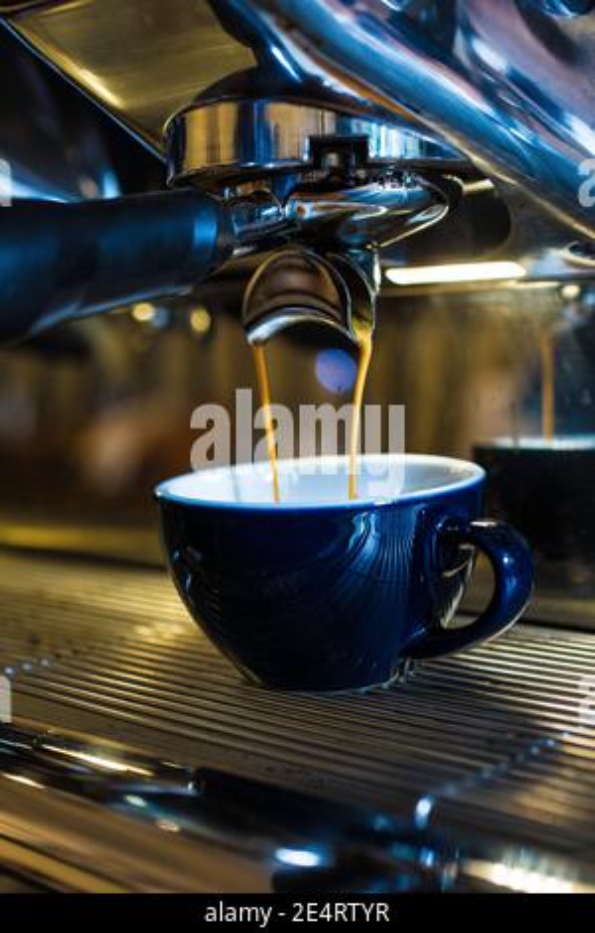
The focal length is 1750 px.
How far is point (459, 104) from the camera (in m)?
0.406
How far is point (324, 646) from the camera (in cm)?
45.5
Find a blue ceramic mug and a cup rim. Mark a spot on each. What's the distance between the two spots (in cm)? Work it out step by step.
Blue ceramic mug: at (340, 566), depth ≈ 44.9 cm
Cup rim: at (342, 505), depth ≈ 44.8 cm
Offset across the image ≈ 1.6 cm
Depth offset = 44.9 - 44.8 = 0.1 cm
Total distance = sqrt(offset across the image^2 + depth offset^2) = sqrt(1.6^2 + 0.1^2) = 1.6 cm
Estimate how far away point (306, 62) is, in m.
0.392
